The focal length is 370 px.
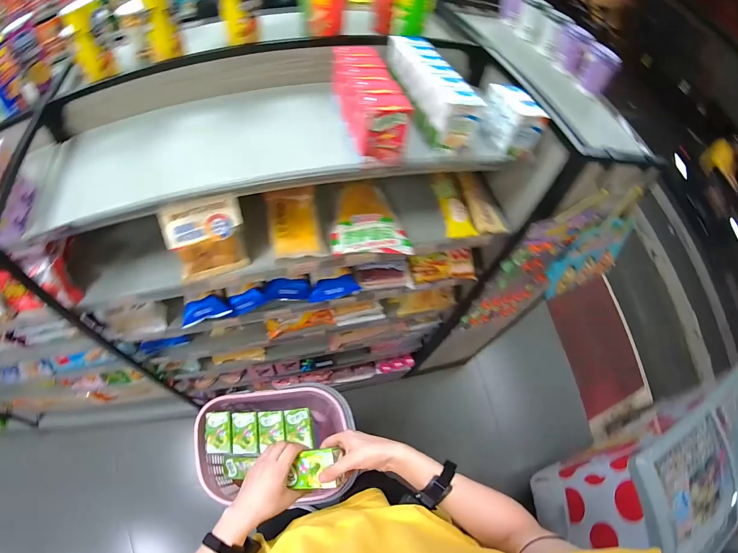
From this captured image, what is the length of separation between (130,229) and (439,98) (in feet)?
2.16

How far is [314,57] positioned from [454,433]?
171.1 centimetres

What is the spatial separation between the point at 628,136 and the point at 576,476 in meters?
1.31

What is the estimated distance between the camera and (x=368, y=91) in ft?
1.62

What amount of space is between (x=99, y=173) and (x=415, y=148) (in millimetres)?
543

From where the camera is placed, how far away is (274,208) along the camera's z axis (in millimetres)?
651

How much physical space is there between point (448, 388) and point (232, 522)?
151.9 cm

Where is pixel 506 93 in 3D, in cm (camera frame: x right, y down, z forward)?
(24.5, -31.1, 55.5)

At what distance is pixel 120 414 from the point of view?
4.212 feet

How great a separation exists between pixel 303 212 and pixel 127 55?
21.93 inches

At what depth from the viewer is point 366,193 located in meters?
0.75

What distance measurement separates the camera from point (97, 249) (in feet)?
2.05

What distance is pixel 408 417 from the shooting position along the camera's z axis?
160.4 centimetres

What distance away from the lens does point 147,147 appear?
0.52 meters

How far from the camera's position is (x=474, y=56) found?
0.69 meters

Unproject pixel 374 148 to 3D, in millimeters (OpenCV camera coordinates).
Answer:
(13, -188, 526)

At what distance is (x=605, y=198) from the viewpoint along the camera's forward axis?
2.052 ft

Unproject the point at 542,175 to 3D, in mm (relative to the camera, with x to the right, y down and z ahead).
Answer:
(336, -193, 642)
